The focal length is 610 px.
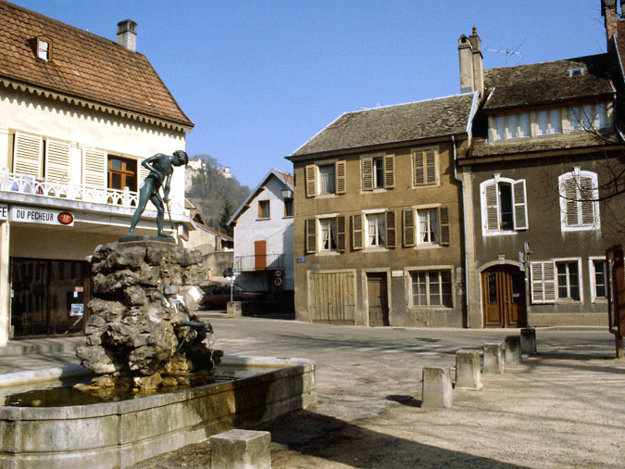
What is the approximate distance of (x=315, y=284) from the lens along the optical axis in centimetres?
2953

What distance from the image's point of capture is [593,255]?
24.0 metres

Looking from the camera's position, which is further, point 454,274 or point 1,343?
point 454,274

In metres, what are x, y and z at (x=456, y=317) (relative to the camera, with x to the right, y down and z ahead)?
(6.23, 3.60, 26.24)

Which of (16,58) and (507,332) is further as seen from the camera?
(507,332)

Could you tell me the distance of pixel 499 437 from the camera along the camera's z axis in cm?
690

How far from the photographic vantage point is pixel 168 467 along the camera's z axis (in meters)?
5.88

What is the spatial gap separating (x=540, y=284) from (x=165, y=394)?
70.4 ft

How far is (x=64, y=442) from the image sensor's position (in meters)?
5.69

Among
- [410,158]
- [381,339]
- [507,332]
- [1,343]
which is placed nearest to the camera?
[1,343]

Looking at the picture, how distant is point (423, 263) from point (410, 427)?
2005 centimetres

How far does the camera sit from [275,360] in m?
9.68

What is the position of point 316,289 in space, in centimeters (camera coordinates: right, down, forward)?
(18, 267, 2947)

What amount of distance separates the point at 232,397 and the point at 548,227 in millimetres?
20699

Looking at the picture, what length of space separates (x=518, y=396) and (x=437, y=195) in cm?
1850

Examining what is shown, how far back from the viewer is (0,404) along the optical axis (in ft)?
22.9

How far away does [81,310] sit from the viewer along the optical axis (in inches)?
802

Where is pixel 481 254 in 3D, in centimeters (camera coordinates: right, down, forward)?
(723, 85, 2590)

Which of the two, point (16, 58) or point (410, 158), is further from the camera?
point (410, 158)

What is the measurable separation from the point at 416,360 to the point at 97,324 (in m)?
8.40

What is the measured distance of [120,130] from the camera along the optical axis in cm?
2094

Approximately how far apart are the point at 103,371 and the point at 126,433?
72.4 inches

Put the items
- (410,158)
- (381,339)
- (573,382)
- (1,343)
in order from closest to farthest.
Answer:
(573,382), (1,343), (381,339), (410,158)
